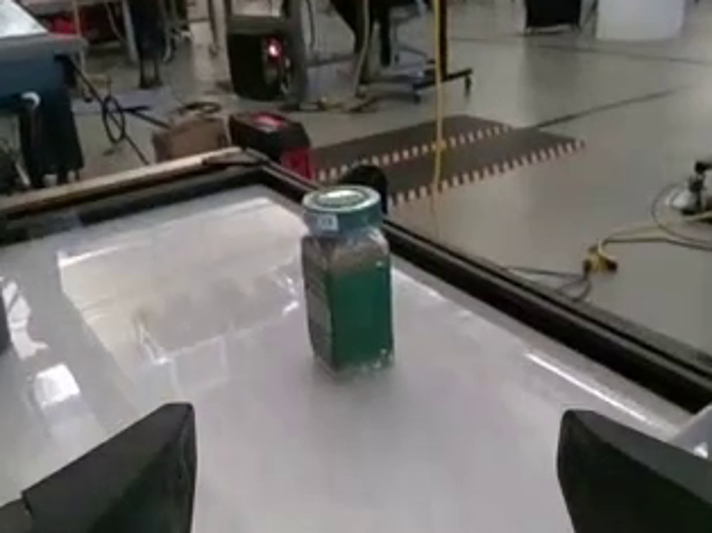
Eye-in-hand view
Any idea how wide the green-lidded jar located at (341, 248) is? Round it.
0.05m.

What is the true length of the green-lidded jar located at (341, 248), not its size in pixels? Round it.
0.11m.

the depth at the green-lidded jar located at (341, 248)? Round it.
0.43m.

